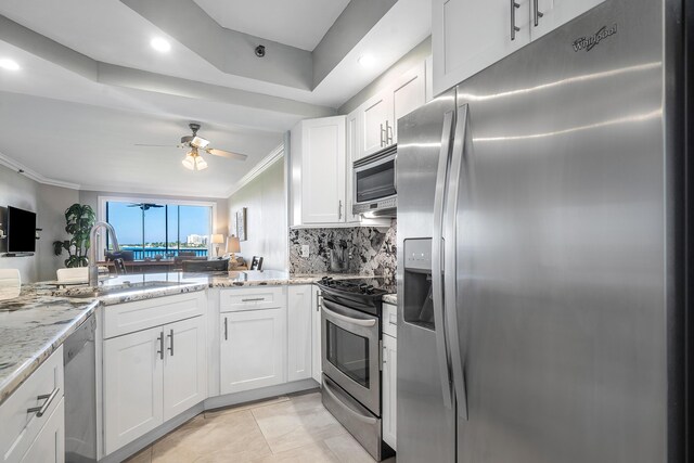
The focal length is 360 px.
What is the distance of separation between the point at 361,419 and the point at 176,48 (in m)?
2.53

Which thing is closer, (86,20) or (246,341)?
(86,20)

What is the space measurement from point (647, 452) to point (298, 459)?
174cm

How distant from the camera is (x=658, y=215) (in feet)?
2.37

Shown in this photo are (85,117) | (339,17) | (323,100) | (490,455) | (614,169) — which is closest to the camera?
(614,169)

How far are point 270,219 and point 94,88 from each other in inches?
139

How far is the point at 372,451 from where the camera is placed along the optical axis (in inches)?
78.4

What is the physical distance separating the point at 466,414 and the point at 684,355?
67cm

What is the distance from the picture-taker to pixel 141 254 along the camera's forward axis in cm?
1057

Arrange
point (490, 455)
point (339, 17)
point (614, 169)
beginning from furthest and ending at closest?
point (339, 17) → point (490, 455) → point (614, 169)

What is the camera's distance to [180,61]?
243 centimetres

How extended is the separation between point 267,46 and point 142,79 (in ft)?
3.11

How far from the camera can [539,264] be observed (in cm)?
95

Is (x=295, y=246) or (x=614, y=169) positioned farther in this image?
(x=295, y=246)

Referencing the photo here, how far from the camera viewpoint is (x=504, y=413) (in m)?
1.06

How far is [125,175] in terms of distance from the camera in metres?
7.19

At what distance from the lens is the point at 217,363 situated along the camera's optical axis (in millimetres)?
2561

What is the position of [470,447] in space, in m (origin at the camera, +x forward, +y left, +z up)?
(1.19, -0.41, -0.72)

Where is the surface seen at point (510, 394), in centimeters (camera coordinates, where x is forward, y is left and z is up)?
(104, -48, -48)

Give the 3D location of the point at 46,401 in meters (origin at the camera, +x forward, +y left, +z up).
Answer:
(0.98, 0.83, -0.47)

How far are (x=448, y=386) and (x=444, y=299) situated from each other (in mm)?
317

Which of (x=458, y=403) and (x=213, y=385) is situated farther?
(x=213, y=385)

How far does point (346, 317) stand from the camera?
2.21 metres
